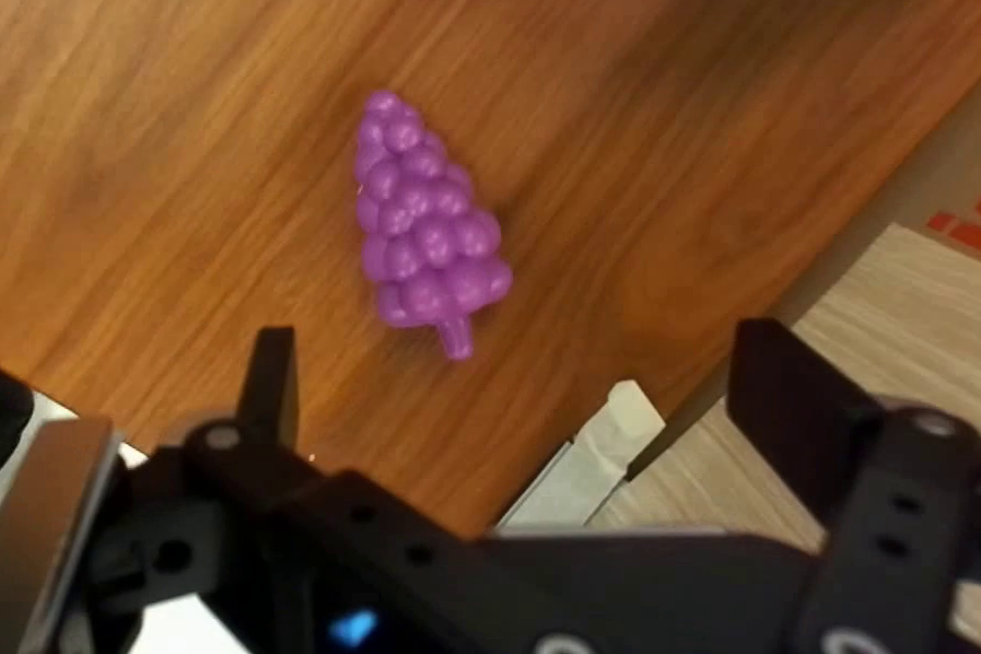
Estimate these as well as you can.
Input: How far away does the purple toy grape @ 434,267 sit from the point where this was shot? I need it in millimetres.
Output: 237 millimetres
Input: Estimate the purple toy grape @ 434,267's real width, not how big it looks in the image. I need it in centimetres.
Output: 3.6 centimetres
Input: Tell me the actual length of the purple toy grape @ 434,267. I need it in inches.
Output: 3.4 inches
